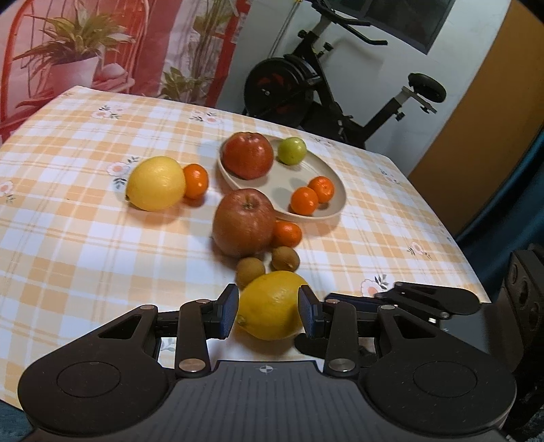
**Question:** What is the distance between the mandarin at [287, 234] and the green fruit at [292, 150], measured point to point in inches? A rough figure will do. Leave out the unit.
**Answer:** 7

**Question:** Planning a pinch grasp on the red apple at [248, 155]: how wide is it in inches? A rough figure will do. Leave out the unit.
**Answer:** 3

**Question:** What depth would a depth sensor at the camera report for the exercise bike at [306, 85] in inches? A rough figure will do. Leave out the unit.
**Answer:** 47

**Question:** Which is farther out, the orange-checked cloth at [85, 238] or the yellow lemon at [272, 306]?
**Answer:** orange-checked cloth

**Question:** I'd like to know the distance between the orange-checked cloth at [85, 238] and the exercise bike at [306, 85]. Give it in inches. A rough figure will do. Leave out the unit.
**Answer:** 52

